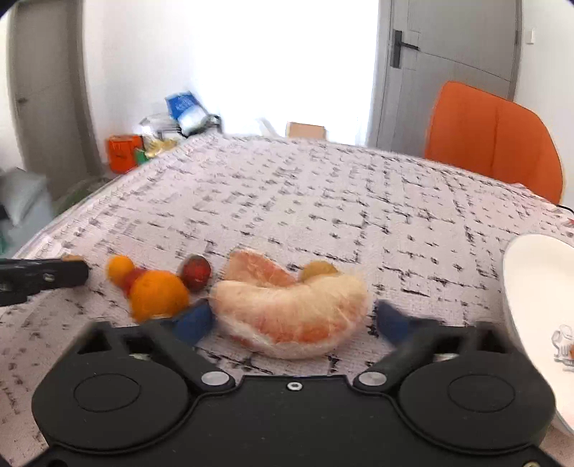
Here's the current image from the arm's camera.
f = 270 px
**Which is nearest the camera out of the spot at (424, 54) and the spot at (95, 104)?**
The spot at (424, 54)

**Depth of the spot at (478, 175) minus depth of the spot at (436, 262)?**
0.165 metres

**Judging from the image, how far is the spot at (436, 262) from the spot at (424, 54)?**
1.505 metres

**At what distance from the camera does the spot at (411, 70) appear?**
1.189 metres

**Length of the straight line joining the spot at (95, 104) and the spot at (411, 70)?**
2.581 metres

